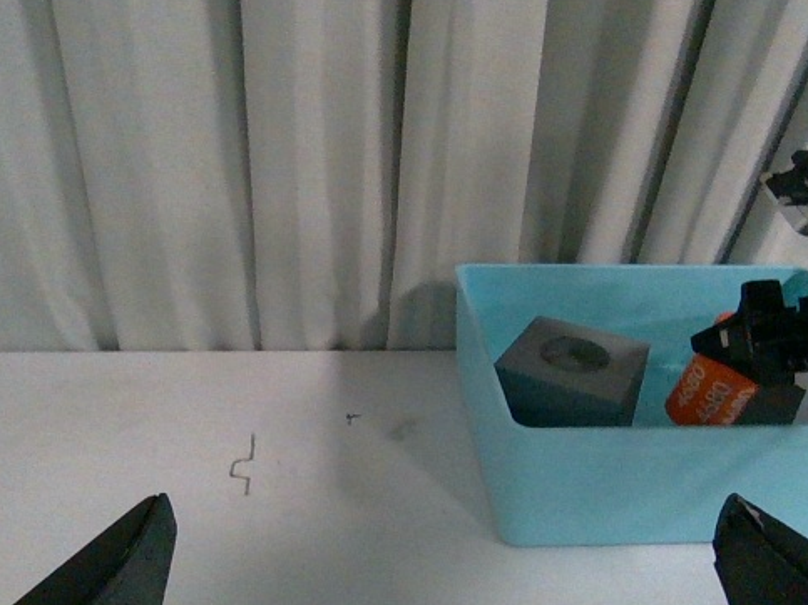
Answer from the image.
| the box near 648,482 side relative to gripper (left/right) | Right |
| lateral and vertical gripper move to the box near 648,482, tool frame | 159 millimetres right, then 194 millimetres down |
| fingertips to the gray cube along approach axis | 316 millimetres |
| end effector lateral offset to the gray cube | 126 millimetres right |
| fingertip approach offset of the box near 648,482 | 234 millimetres |
